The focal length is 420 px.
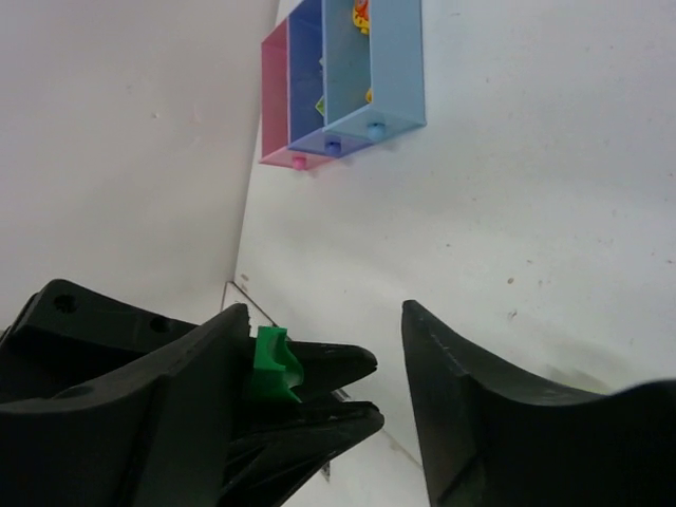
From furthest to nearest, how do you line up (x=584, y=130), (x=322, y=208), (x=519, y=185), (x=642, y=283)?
(x=322, y=208)
(x=519, y=185)
(x=584, y=130)
(x=642, y=283)

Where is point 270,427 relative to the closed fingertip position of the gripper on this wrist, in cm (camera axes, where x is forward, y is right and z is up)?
(-0.7, -1.8, -3.9)

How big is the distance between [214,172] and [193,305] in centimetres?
25.3

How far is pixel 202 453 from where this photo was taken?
0.10 metres

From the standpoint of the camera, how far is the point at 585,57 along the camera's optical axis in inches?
11.55

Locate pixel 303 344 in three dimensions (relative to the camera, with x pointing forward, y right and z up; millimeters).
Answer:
(155, -13, -33)

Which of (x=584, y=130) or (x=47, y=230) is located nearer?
(x=584, y=130)

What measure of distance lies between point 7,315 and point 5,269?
7.4cm

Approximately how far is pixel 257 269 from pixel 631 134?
0.56 m

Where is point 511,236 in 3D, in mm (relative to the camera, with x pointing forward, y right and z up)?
(336, 139, 16)

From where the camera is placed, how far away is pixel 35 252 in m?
0.61

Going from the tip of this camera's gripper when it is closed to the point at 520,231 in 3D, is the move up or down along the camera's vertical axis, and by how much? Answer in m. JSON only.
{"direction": "up", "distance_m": 0.039}

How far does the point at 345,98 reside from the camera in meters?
0.44

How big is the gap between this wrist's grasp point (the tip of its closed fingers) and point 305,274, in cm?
43.8

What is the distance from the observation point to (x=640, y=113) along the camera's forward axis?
26.6 cm

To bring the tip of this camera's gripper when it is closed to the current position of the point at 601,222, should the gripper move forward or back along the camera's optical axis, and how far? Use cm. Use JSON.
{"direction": "forward", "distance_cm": 13.3}

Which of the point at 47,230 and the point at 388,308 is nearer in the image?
the point at 388,308

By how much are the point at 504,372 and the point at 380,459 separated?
0.42 meters

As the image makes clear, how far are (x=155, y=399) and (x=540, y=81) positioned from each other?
13.72 inches

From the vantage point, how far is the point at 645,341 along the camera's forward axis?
260mm

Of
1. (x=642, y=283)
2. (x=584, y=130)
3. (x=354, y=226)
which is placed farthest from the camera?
(x=354, y=226)

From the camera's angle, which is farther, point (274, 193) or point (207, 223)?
point (207, 223)

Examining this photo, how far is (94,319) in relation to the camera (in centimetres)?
14.9

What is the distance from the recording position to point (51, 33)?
543mm

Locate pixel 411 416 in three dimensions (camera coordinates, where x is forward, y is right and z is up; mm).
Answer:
(418, 72, -161)

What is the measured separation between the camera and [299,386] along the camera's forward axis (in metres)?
0.15

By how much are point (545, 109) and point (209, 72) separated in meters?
0.54
